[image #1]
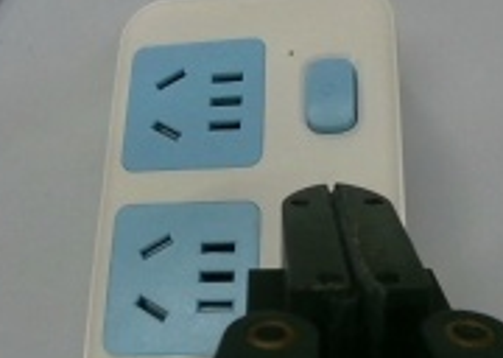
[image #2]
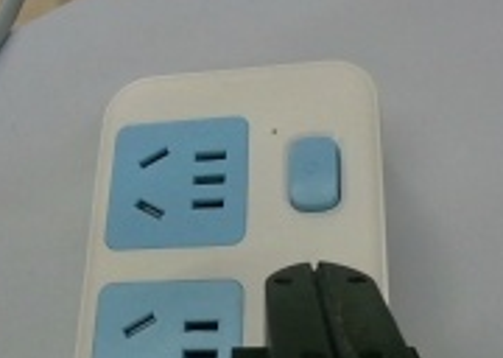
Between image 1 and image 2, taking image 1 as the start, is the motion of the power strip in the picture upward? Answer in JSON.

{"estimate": "no"}

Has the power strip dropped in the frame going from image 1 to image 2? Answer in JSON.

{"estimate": "yes"}

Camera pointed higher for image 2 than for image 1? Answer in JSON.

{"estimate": "yes"}

